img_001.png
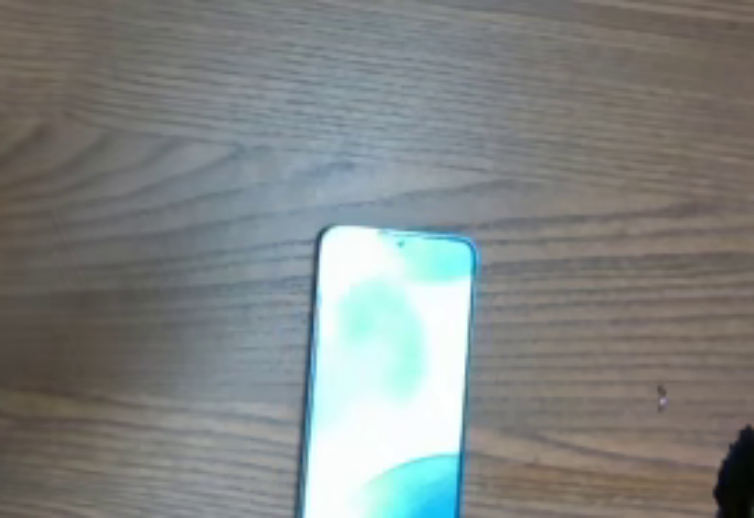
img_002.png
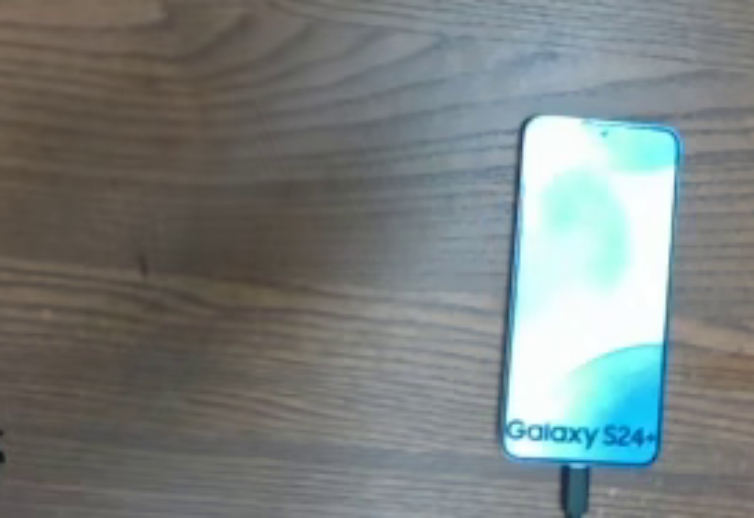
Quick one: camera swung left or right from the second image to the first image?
right
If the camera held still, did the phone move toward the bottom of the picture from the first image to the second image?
no
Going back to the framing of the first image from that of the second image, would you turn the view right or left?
right
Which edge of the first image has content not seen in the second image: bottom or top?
top
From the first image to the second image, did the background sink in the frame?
no
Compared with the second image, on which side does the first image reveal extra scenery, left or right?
right
